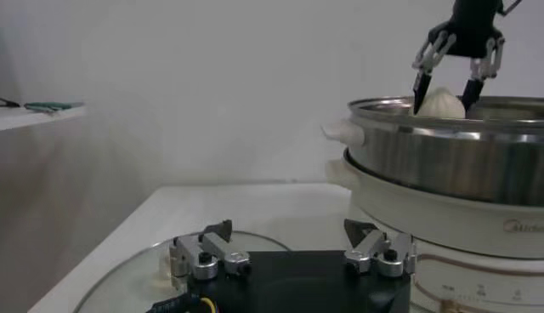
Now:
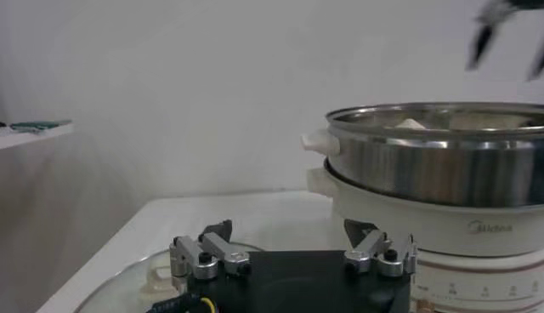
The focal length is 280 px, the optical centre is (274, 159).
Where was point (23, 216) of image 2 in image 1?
[35, 198]
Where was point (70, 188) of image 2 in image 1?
[81, 172]
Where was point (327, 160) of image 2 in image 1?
[347, 151]
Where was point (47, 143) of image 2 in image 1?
[59, 125]
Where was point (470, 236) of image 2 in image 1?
[505, 236]
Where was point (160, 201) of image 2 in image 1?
[170, 188]
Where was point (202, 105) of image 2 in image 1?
[216, 92]
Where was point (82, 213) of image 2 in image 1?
[93, 197]
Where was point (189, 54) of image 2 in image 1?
[205, 38]
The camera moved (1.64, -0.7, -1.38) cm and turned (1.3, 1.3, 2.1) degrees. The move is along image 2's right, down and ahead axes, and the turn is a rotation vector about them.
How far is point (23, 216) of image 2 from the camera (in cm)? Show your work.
Same point in image 1: (35, 198)
Lens distortion: small
With the camera's turn undone = (35, 198) rotated by (-1.3, -1.3, -2.1) degrees = (25, 214)
Shift in x = 25 - 23 = 2 px, too small to triangulate
Depth ≈ 71.9 cm
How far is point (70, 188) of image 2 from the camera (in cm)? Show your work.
Same point in image 1: (81, 172)
Lens distortion: small
With the camera's turn undone = (81, 172) rotated by (-1.3, -1.3, -2.1) degrees = (72, 186)
Shift in x = 72 - 70 = 2 px, too small to triangulate
Depth ≈ 70.1 cm
